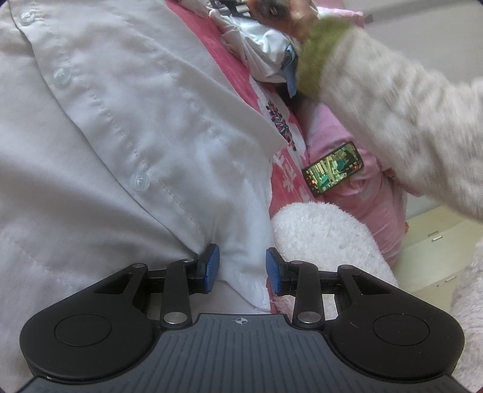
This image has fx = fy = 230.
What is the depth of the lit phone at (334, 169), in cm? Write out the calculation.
Actual span ≈ 7.1 cm
Edge pixels: (325, 155), (341, 181)
Apparent span = sqrt((341 - 325)^2 + (181 - 155)^2) = 31 px
Distance from the camera = focal length * actual span / apparent span = 230 * 7.1 / 31 = 52.7 cm
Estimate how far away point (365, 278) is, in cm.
8.2
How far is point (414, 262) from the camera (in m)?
1.068
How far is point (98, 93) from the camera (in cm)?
9.9
